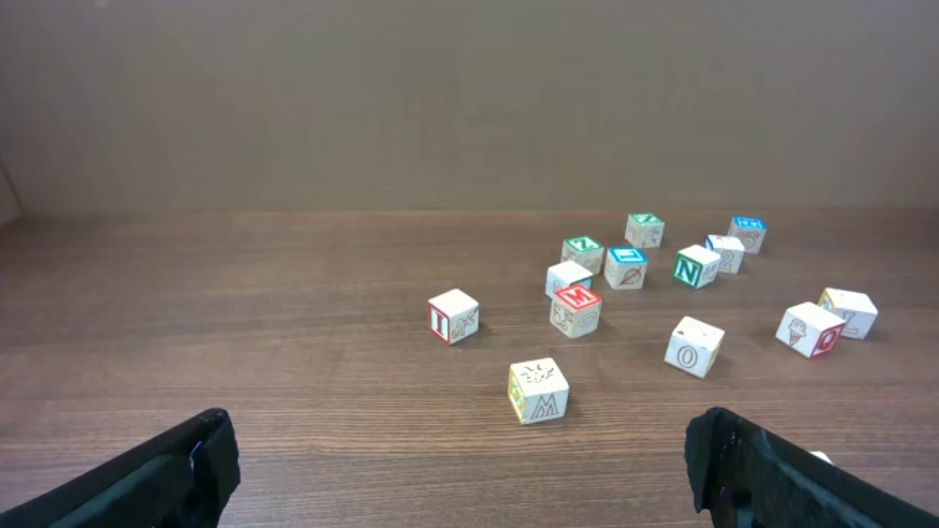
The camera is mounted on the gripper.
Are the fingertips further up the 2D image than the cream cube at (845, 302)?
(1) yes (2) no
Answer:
2
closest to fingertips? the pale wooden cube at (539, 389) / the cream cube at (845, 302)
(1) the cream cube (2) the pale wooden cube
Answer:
2
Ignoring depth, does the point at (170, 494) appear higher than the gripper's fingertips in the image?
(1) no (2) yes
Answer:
1
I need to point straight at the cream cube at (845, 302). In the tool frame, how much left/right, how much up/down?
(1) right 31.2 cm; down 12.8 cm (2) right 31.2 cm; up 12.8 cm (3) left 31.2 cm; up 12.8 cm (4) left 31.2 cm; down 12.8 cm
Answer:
1
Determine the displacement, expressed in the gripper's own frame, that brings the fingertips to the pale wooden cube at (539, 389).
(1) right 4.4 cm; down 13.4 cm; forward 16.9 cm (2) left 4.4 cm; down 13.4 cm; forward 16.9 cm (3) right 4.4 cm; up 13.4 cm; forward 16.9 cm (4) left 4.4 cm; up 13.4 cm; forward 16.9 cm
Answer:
1
